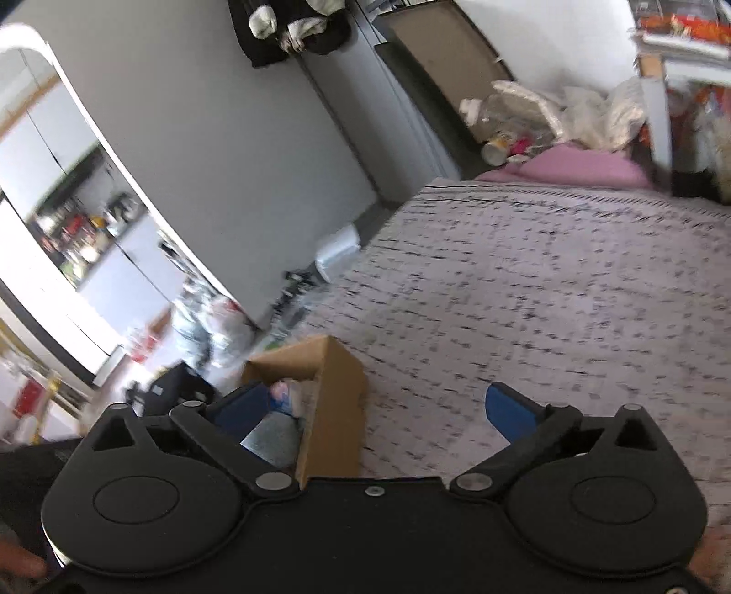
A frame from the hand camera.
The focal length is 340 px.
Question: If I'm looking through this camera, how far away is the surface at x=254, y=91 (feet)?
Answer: 3.9

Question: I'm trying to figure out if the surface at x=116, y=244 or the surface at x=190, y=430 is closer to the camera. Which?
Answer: surface at x=190, y=430

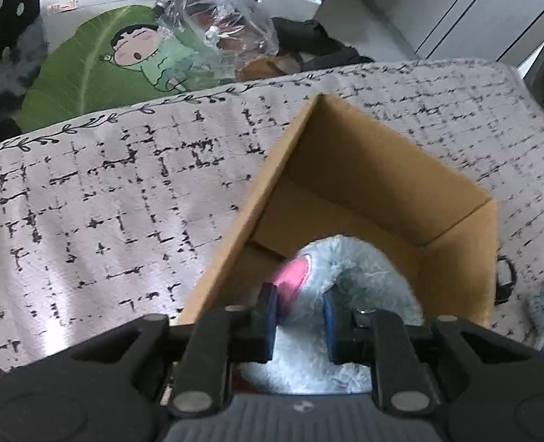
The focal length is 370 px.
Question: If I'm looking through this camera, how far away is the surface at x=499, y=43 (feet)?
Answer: 3.1

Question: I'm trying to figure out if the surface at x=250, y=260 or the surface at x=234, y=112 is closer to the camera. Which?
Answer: surface at x=250, y=260

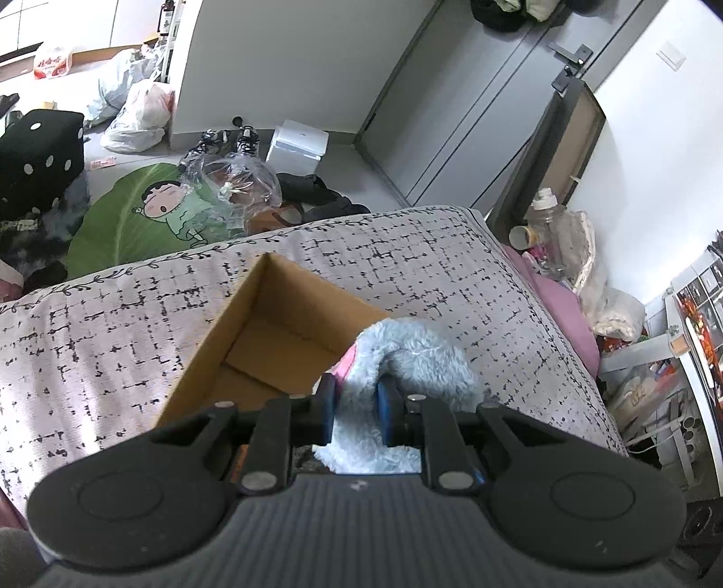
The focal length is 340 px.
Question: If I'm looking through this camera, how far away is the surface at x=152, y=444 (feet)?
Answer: 0.2

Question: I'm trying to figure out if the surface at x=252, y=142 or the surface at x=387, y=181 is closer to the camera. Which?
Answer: surface at x=252, y=142

